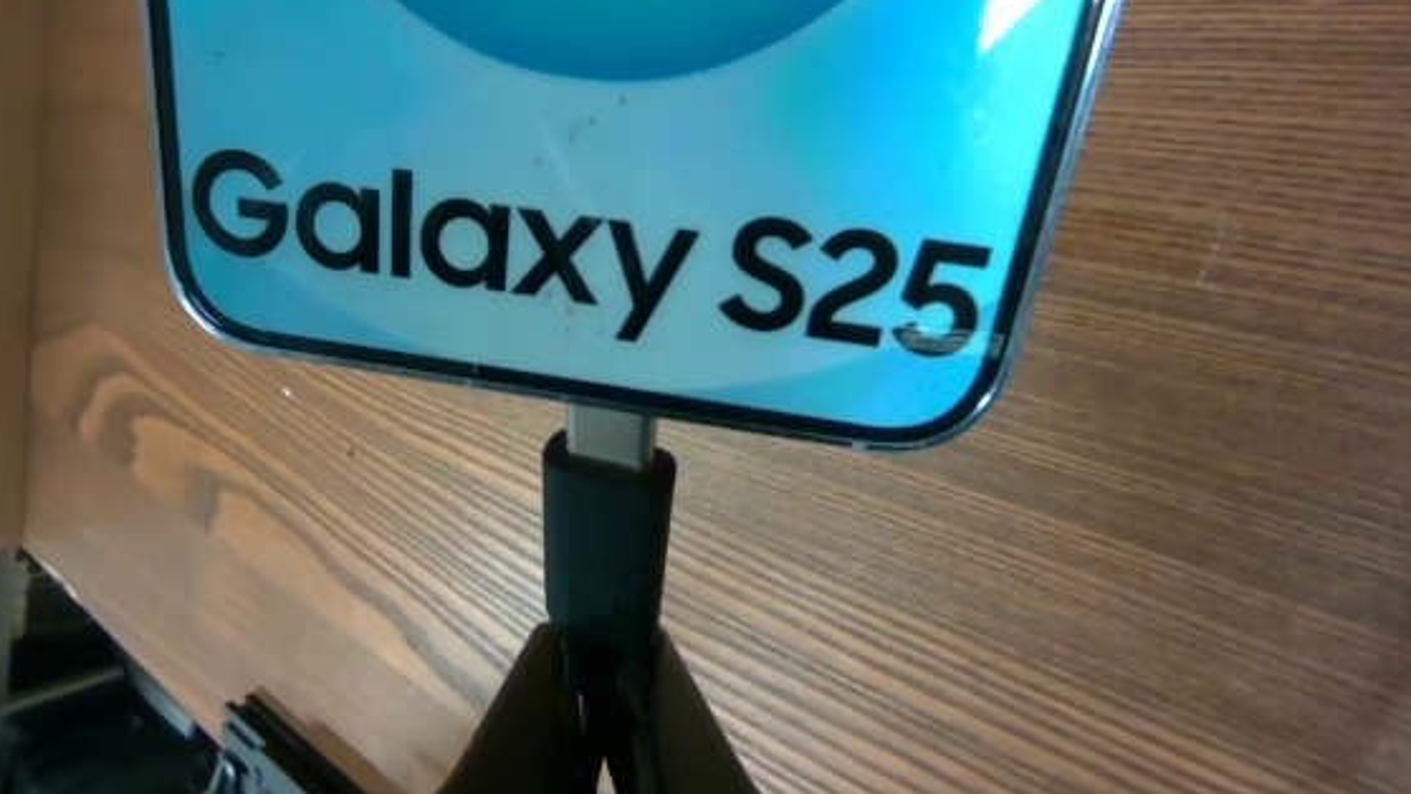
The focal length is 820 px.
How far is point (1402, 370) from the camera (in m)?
0.20
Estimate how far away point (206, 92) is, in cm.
6.1
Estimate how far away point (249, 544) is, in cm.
51.6
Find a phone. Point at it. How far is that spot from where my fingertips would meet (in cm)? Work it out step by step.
Where the fingertips would meet: pixel (599, 660), depth ~ 9.5 cm
Phone: pixel (628, 158), depth ~ 5.8 cm
Forward = object depth - fingertip depth = 5.8 - 9.5 = -3.7 cm
Right of the fingertips ~ 0.2 cm
Down from the fingertips ~ -4.9 cm
Straight-line distance = sqrt(forward**2 + right**2 + down**2) = sqrt((-3.7)**2 + 0.2**2 + (-4.9)**2) = 6.1 cm
